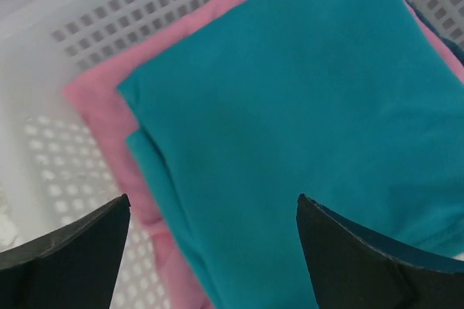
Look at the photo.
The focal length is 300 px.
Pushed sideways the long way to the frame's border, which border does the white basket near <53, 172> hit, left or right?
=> right
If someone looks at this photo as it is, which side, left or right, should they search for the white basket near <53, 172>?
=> left
